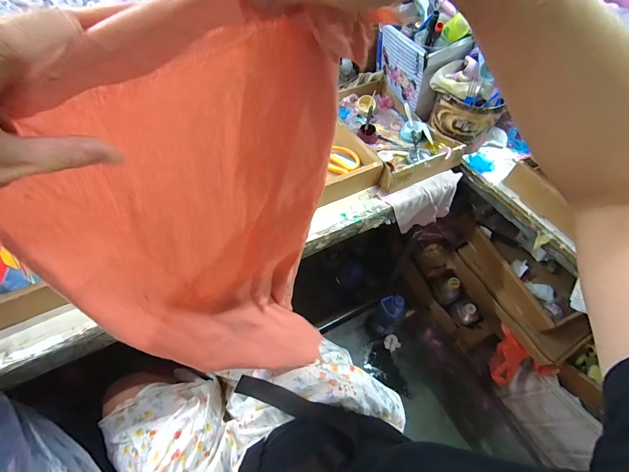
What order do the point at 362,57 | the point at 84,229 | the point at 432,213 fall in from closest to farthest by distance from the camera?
the point at 362,57, the point at 84,229, the point at 432,213

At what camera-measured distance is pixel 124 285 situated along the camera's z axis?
28.8cm

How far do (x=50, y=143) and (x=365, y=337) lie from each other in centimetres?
111.7

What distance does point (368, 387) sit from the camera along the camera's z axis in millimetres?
488

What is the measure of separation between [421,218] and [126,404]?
0.674 metres

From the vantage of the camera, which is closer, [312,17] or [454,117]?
[312,17]

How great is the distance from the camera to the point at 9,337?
408mm

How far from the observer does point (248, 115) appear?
275 millimetres

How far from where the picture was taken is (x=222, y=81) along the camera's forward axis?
9.69 inches

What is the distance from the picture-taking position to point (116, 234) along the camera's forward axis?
26.8 centimetres

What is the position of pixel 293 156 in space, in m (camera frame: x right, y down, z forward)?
(-0.021, -0.078, 0.294)

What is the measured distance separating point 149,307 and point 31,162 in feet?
0.641

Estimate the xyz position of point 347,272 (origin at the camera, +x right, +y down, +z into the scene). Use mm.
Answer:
(126, 141, 1152)

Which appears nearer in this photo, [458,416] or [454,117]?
[454,117]

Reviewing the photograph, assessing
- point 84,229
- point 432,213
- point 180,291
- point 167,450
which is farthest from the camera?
point 432,213

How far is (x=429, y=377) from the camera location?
1.065 metres

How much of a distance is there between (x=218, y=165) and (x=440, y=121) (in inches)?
20.93

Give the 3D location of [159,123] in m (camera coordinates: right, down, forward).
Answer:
(-0.125, -0.091, 0.243)

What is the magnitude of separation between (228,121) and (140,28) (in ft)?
0.375

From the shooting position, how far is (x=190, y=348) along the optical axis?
1.286ft

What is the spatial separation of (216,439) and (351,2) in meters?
0.574

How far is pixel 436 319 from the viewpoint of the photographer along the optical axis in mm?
1020

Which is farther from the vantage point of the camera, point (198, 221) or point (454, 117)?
point (454, 117)
